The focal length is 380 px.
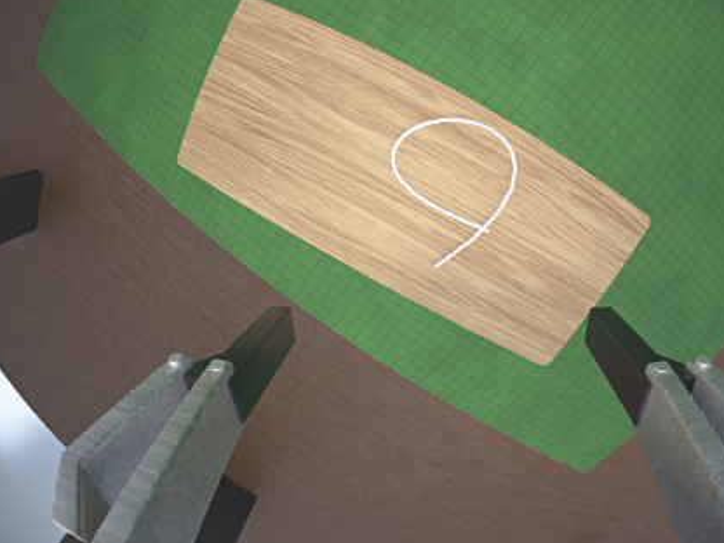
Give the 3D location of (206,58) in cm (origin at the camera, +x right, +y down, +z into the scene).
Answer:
(-19.4, -24.2, 38.2)

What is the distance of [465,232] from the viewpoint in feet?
1.27

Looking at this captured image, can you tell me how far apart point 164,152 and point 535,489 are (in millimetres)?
2203

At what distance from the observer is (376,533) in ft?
7.07

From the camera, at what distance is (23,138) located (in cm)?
169.7

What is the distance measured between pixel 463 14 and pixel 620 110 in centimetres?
18.9

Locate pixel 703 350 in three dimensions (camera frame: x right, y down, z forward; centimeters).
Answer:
(45.7, 12.4, 36.8)

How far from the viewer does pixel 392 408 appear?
166.6 cm

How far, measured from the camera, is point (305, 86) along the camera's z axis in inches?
14.53

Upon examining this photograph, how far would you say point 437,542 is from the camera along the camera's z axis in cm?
208.5

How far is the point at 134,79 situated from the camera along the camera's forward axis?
0.41 metres

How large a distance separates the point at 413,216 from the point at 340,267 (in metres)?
0.10

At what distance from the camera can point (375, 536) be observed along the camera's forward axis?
2.18 meters

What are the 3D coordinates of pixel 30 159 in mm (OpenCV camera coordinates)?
(-2125, -608, 1729)

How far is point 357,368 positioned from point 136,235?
1219 mm

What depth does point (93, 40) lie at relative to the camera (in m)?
0.41

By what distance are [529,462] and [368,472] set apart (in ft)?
2.77
